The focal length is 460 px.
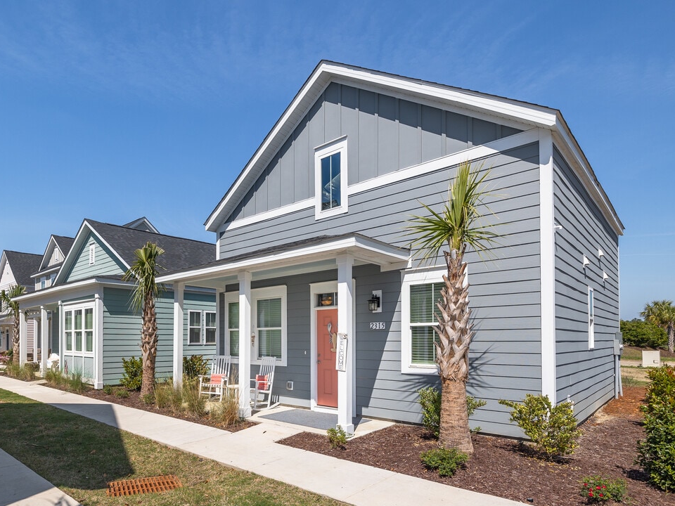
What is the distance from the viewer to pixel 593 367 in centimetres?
977

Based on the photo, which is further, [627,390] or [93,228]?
[93,228]

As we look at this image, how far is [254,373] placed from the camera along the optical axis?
38.0 ft

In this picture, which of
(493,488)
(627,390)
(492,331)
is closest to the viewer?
(493,488)

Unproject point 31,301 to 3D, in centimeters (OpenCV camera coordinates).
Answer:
(-1279, 201, 1942)

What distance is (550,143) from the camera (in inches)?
282

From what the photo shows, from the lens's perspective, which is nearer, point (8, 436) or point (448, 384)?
point (448, 384)

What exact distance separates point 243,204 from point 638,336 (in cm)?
3800

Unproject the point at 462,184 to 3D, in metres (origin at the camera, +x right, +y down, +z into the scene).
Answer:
(1.73, -0.95, 6.43)

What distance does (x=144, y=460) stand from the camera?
21.7ft

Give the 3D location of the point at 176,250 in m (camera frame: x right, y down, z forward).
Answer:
(-6.88, -0.11, 19.86)

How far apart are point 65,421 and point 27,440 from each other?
1.60 metres

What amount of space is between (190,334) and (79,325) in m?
3.88

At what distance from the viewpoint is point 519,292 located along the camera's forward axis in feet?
23.8

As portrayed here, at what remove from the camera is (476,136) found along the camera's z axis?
811 cm

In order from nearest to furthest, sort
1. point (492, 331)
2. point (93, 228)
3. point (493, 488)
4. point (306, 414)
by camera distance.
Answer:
1. point (493, 488)
2. point (492, 331)
3. point (306, 414)
4. point (93, 228)

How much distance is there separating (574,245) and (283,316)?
638 centimetres

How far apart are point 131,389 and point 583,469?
11815mm

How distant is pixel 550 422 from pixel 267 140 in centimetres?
872

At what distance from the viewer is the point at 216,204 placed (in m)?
12.8

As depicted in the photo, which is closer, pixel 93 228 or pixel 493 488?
pixel 493 488

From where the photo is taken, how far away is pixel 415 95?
8867 mm

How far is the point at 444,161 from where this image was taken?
27.6 ft
